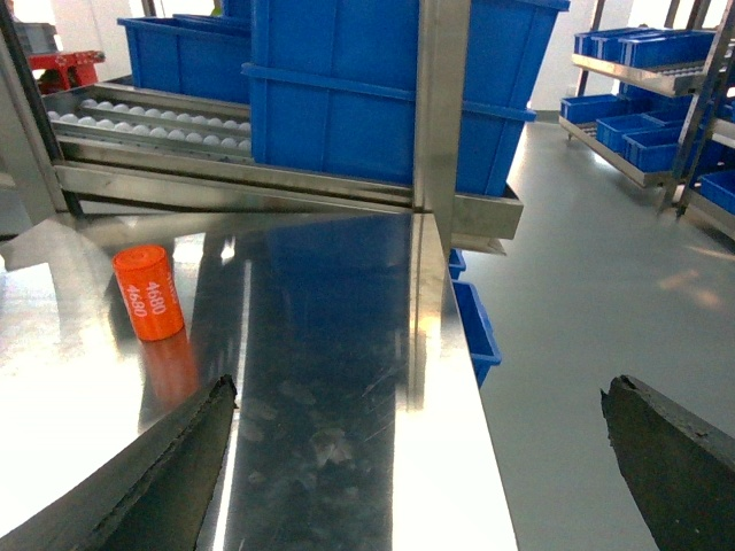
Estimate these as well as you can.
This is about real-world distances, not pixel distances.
Distance of point (464, 449) relative to point (388, 401)?

7.5 centimeters

Which of these two is further from the camera: point (464, 449), point (91, 363)?

point (91, 363)

Please identify which of point (203, 413) and the capacitor @ (147, 293) is nearest the camera.

point (203, 413)

depth check: point (672, 419) vs point (37, 418), which is farther

point (37, 418)

Which object has the greater depth, point (510, 533) or point (388, 401)?

point (388, 401)

Taking depth into account, what's the distance between the capacitor @ (147, 293) and point (672, 419)?

43.0 centimeters

Now find how far point (91, 363) is from point (37, 418).

6.8 centimeters

